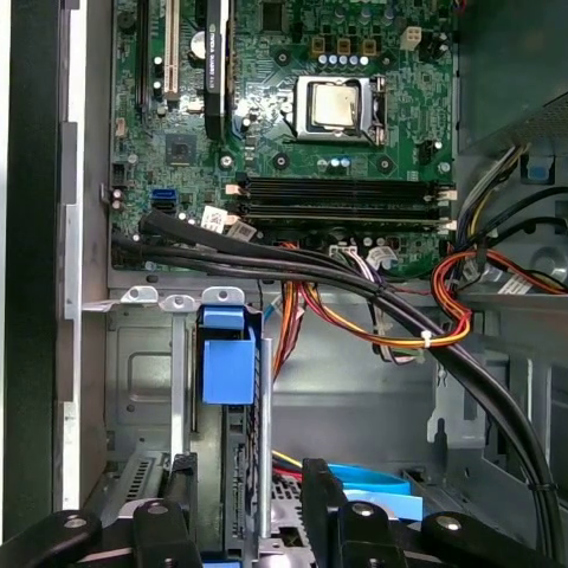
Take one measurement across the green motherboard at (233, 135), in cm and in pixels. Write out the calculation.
Actual size ≈ 24.2 cm
Edges: (114, 134), (451, 138)
Size in the image = √((451 - 114)² + (138 - 134)²) = 337 px
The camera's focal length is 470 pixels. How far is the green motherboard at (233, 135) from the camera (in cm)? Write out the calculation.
Distance from the camera = focal length × actual size / size in the image = 470 × 24.2 / 337 = 33.8 cm
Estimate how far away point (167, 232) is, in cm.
27.1
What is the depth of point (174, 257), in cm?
26.7
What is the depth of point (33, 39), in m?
0.173
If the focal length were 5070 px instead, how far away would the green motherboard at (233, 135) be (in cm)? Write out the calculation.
Distance from the camera = focal length × actual size / size in the image = 5070 × 24.2 / 337 = 364.1 cm
